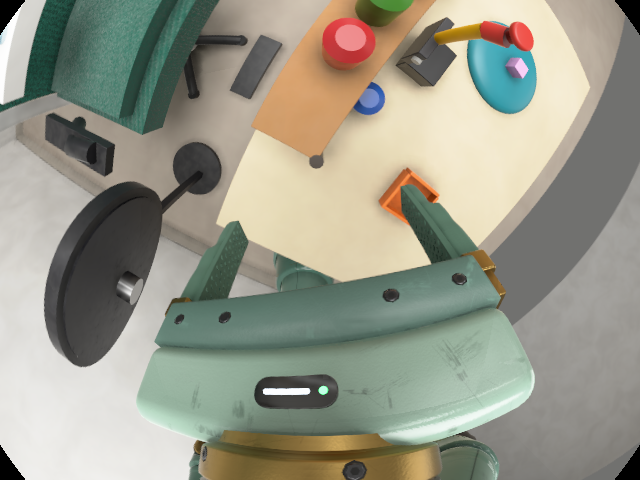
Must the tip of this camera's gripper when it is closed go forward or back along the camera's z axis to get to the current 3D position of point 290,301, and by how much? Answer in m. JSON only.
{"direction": "back", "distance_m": 0.087}

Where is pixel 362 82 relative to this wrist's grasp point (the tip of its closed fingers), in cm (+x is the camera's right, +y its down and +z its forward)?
(6.2, -21.2, 12.3)

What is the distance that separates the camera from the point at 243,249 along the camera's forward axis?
0.15 meters

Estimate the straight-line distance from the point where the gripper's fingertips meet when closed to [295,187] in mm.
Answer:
369

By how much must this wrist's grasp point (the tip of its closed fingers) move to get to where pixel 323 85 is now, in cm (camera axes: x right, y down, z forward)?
(0.6, -20.6, 12.7)

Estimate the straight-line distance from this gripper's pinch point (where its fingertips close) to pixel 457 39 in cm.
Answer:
29.2

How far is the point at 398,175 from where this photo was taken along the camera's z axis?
482mm

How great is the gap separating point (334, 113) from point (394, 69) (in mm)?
198

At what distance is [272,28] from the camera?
2.713 feet

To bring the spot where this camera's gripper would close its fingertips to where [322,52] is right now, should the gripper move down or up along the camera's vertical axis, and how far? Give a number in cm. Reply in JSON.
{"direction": "up", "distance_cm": 23.0}

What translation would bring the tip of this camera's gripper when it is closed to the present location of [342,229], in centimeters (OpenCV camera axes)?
(5.7, -0.9, 41.8)

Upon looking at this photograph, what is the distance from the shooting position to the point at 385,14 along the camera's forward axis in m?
0.17

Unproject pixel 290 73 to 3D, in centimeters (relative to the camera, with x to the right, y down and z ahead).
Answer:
(-4.2, -23.9, 26.7)

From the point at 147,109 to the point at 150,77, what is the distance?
117 mm

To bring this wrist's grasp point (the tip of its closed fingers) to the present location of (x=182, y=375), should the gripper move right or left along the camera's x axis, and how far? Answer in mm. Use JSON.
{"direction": "left", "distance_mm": 38}

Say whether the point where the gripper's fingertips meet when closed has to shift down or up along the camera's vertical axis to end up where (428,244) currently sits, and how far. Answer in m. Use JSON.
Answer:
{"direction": "down", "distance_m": 0.019}

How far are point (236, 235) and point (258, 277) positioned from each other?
5.495 feet

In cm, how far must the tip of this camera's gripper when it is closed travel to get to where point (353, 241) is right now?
44.9

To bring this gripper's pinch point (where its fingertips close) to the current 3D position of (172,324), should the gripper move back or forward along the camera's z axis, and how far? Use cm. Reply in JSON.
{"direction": "back", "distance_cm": 8.6}

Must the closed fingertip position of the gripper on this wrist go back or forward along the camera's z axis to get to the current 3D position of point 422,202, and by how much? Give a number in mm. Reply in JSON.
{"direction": "back", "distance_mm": 36}
